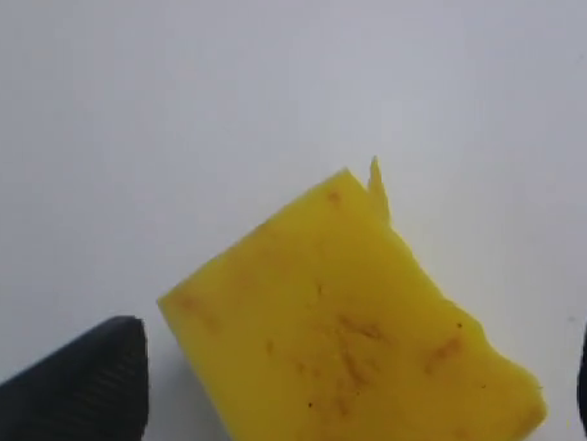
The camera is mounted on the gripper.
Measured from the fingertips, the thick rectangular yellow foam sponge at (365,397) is 4 inches away.
